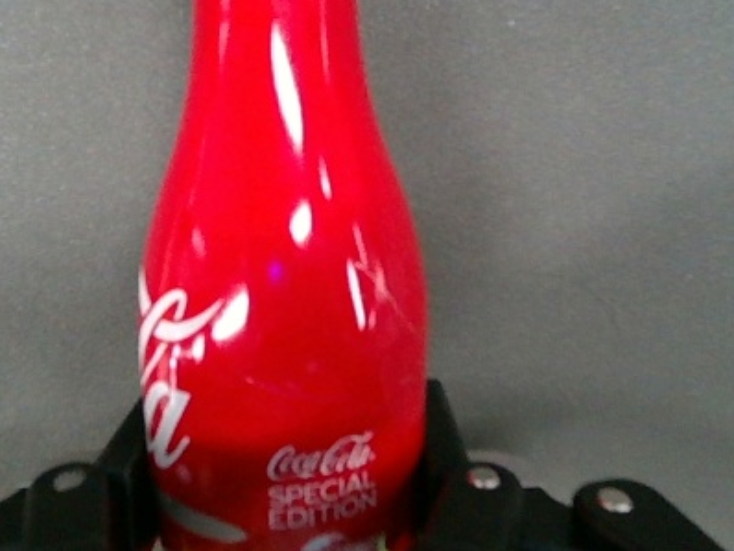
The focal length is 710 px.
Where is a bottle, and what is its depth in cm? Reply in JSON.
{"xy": [283, 284], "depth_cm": 10.4}
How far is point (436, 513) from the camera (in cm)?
9.5
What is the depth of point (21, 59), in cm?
14.7
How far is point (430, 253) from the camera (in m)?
0.154
